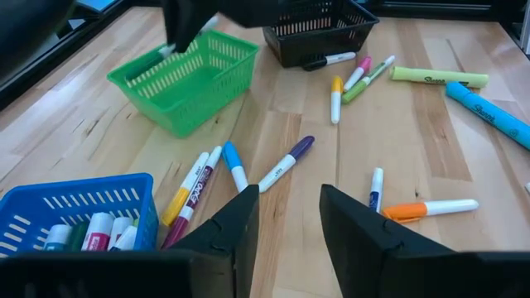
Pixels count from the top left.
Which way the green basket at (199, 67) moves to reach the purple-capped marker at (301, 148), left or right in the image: right.
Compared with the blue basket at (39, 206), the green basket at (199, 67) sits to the right in the photo.
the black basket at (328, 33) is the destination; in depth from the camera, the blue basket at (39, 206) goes farther
